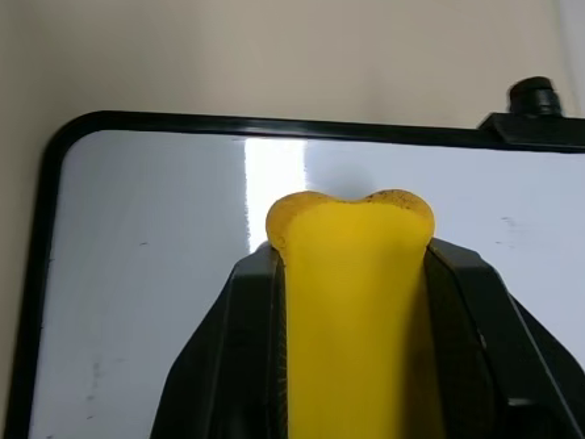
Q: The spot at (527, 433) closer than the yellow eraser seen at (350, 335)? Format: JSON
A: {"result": true}
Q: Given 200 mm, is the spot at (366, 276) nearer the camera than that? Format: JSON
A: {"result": true}
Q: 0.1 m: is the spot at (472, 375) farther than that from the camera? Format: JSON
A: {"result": false}
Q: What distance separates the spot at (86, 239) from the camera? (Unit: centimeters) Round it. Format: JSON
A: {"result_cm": 10}
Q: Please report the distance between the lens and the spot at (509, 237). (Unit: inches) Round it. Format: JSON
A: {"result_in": 5}
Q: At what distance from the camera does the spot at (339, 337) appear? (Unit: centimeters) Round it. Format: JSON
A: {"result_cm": 9}
